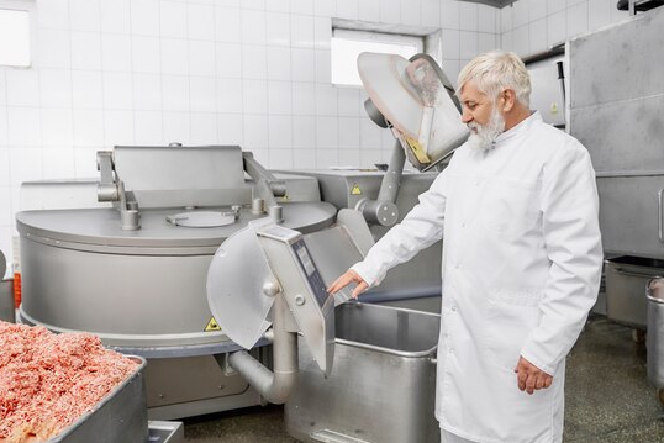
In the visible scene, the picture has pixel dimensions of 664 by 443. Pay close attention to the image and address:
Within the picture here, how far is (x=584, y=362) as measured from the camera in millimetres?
2837

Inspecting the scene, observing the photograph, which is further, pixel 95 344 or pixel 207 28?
pixel 207 28

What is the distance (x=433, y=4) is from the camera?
4322 millimetres

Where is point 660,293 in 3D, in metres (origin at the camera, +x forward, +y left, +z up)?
(2.42, -1.48, -0.32)

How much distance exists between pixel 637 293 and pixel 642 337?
1.12 ft

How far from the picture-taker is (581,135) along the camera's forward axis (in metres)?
3.30

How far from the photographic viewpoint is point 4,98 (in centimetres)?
314

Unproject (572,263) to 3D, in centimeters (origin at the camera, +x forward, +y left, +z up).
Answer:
(120, -54, -9)

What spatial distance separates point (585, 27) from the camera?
387cm

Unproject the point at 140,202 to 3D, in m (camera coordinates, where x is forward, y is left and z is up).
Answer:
(2.03, 0.76, 0.07)

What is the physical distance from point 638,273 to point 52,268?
289 centimetres

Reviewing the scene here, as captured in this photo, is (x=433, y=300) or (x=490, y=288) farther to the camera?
(x=433, y=300)

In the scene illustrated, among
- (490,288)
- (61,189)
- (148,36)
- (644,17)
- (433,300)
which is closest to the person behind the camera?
(490,288)

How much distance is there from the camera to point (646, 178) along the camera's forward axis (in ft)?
9.63

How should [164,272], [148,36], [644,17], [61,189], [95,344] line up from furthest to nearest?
1. [148,36]
2. [644,17]
3. [61,189]
4. [164,272]
5. [95,344]

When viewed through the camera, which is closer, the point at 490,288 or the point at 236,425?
the point at 490,288

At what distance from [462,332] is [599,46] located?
2560 millimetres

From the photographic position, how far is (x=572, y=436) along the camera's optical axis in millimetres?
2066

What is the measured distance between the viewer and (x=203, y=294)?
1685 millimetres

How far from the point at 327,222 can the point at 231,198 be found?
17.6 inches

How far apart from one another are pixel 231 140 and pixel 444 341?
2.71 metres

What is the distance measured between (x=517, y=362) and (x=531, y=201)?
15.1 inches

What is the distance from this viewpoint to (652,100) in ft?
9.52
